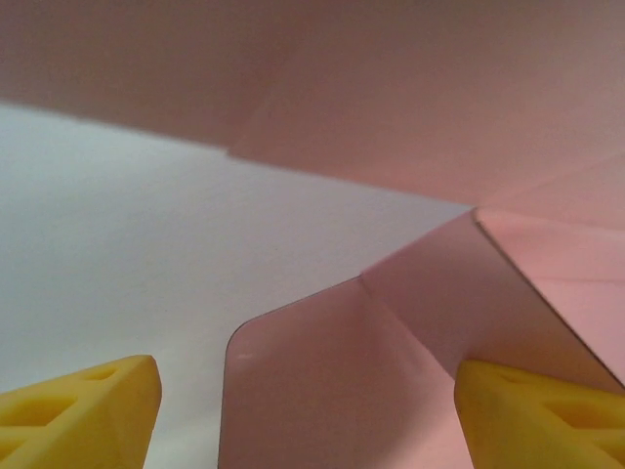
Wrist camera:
I'm trying to tell which is farther from the camera, point [298, 327] or point [544, 440].
A: point [298, 327]
B: point [544, 440]
A
Tell me how far into the scene point [400, 220] sits, measured from the camera.
A: 5.6 centimetres
B: 17.0 centimetres
C: 3.2 centimetres
D: 9.7 centimetres
B
I'd like to know which is nearer the camera: point [27, 112] or point [491, 423].
A: point [491, 423]
B: point [27, 112]
A
Need depth of point [378, 222] from the camera.
A: 9.4 centimetres
B: 16.8 centimetres
C: 30.0 centimetres
B
How far is point [298, 327] away from point [544, 440]?
A: 26.4 centimetres
B: 9.8 centimetres
C: 6.0 centimetres
D: 16.1 centimetres
B
